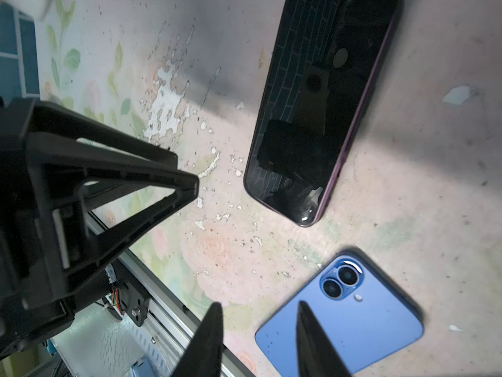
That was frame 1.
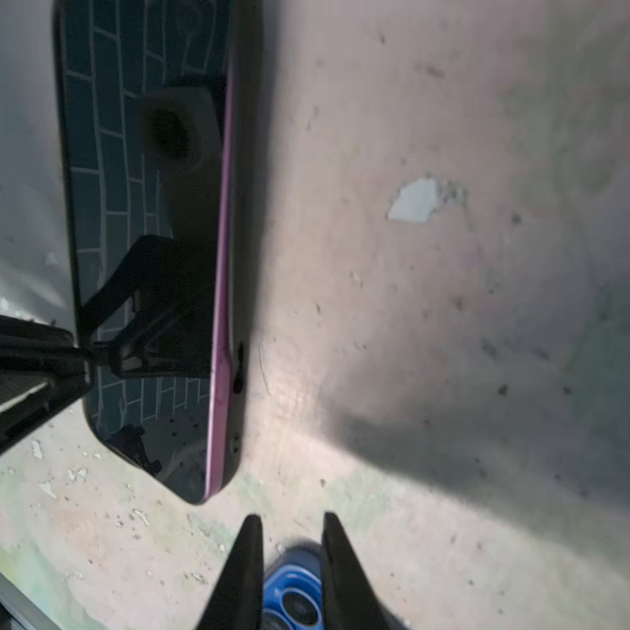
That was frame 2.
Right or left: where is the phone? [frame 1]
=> right
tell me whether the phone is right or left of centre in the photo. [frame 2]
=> left
